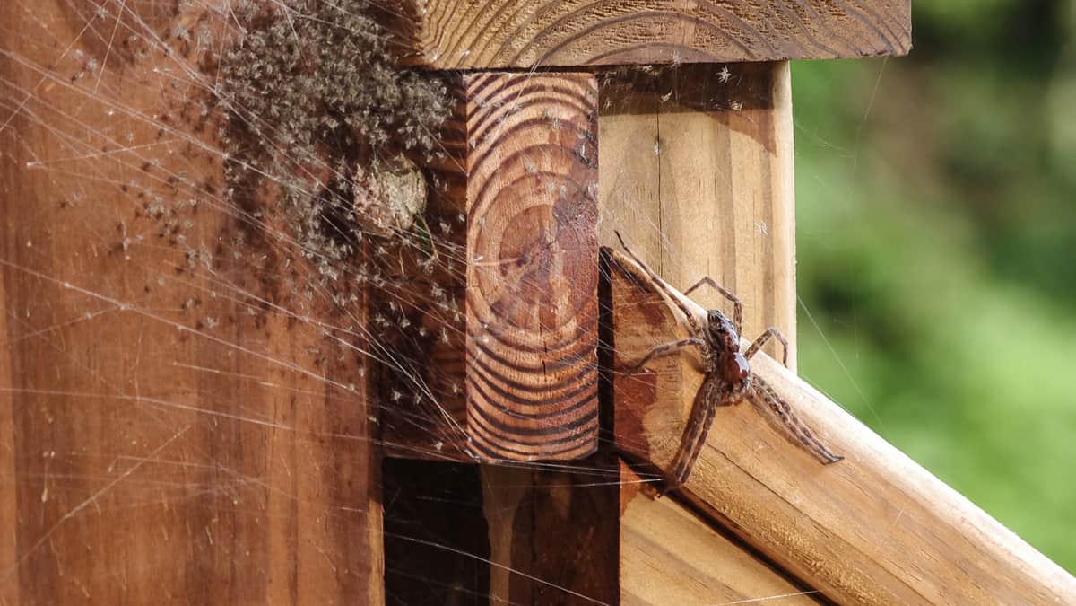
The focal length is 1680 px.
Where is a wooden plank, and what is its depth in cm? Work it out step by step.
Location: (511, 280)
Edges: (485, 459), (537, 76)
Size in the image = √((537 - 485)² + (459 - 76)²) = 387 px
Physical size ≈ 8.7 cm
Distance = focal length · physical size / size in the image = 1680 · 8.7 / 387 = 37.8 cm
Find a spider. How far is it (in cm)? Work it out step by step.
Location: (722, 374)
Edges: (619, 232), (821, 462)
Size in the image = √((821 - 619)² + (462 - 232)²) = 306 px
Physical size ≈ 7.2 cm
Distance = focal length · physical size / size in the image = 1680 · 7.2 / 306 = 39.5 cm
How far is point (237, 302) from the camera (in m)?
0.38
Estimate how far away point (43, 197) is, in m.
0.37
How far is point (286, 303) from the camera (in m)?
0.38
